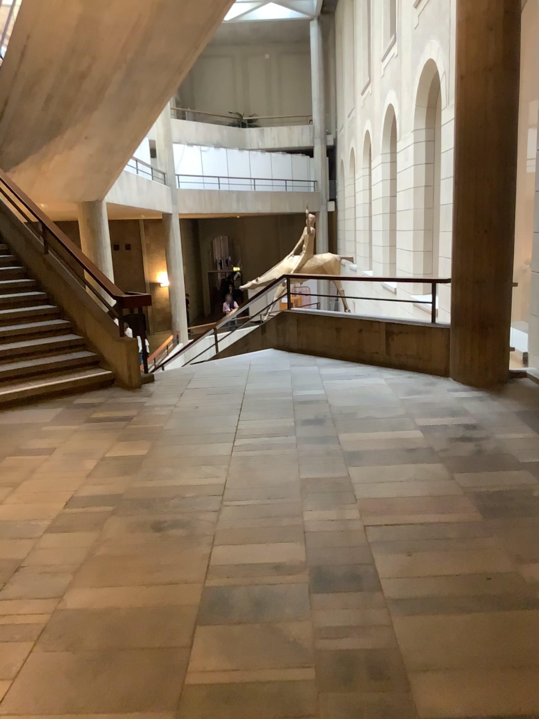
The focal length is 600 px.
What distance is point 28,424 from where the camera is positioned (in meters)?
4.92

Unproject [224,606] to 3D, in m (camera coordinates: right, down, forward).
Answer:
(-0.18, 1.03, 2.42)

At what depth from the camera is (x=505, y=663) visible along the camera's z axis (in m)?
2.05

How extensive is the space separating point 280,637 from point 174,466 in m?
1.86

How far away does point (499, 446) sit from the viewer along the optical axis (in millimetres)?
3967

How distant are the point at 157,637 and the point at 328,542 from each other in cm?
97

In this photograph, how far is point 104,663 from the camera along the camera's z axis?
6.99ft

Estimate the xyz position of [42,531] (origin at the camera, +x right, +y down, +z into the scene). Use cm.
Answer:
(-118, 93, 311)

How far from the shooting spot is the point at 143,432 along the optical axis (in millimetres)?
4656

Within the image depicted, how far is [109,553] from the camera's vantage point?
2.87 metres

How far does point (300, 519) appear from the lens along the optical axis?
3.13 m

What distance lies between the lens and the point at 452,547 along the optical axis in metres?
2.78

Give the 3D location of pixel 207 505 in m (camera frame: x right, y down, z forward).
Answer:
(-0.34, 0.86, 3.33)

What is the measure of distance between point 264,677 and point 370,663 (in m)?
0.37

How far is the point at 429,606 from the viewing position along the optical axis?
2.37 m

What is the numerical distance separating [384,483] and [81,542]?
1716 millimetres
